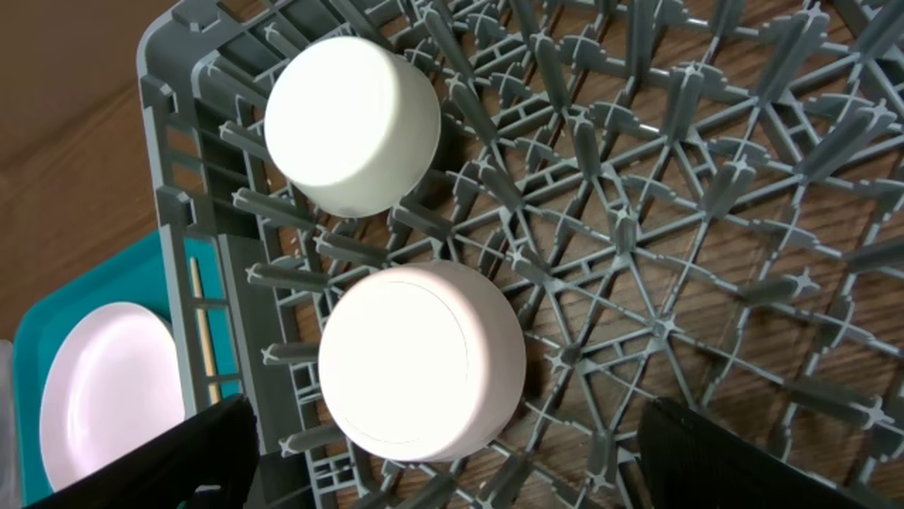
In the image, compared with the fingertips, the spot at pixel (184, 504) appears lower.
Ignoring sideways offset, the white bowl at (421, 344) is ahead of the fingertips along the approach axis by 4.6 inches.
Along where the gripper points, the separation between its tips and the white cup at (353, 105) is 8.2 inches.
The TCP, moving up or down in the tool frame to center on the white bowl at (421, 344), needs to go 2.5 inches down.
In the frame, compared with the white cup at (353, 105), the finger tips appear lower.
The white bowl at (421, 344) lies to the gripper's left.
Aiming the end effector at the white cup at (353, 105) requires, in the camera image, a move up.
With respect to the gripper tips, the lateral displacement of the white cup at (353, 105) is 2.2 inches to the left.
